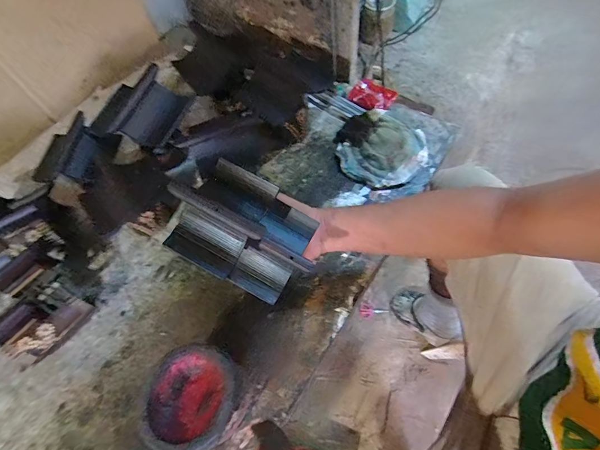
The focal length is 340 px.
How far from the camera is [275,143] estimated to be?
2.137ft

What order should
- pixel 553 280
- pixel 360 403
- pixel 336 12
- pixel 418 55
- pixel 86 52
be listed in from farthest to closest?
1. pixel 418 55
2. pixel 360 403
3. pixel 86 52
4. pixel 336 12
5. pixel 553 280

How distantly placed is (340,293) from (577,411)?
0.983ft

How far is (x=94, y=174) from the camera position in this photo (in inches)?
23.69

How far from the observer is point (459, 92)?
1021mm

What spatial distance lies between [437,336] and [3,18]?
1086mm

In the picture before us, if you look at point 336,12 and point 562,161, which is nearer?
point 336,12

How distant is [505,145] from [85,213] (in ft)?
3.819

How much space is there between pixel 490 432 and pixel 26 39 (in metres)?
1.001

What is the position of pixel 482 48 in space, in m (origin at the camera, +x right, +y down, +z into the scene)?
(0.600, -0.579, 1.080)

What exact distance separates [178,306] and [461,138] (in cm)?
96.9

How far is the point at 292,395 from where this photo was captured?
17.86 inches

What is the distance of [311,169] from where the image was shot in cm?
63.4

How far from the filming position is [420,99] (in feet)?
3.171

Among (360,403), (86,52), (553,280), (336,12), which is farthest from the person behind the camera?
(360,403)

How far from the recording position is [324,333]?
0.487m

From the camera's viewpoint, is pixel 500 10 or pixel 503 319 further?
pixel 500 10

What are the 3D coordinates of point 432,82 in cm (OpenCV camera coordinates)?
(40.9, -43.8, 101.8)

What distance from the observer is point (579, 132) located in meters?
1.082

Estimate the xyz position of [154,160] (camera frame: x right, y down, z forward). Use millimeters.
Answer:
(-269, -120, 633)

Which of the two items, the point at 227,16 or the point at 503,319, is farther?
the point at 227,16

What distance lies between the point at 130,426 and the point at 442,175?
1.981ft

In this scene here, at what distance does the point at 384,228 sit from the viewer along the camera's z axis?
1.405 feet
